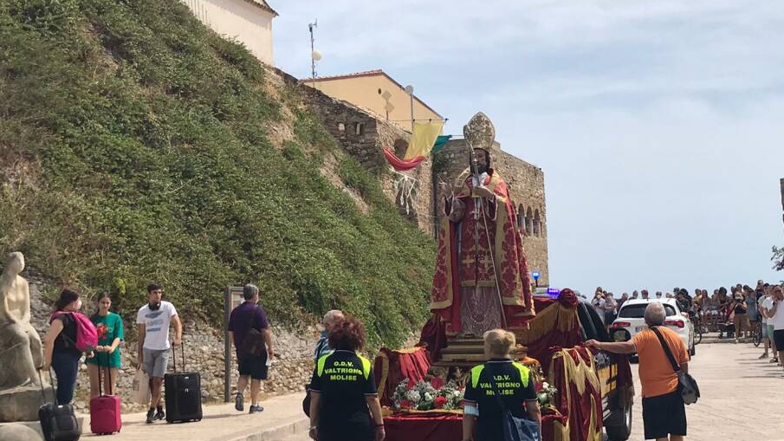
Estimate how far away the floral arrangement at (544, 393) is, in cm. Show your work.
Endpoints: (543, 378), (543, 408)
True span ≈ 23.3 cm
Span in the image = 408 − 378 = 30 px
Focal length ≈ 920 px
Depth = focal length × true span / span in the image = 920 × 23.3 / 30 = 714.5 cm
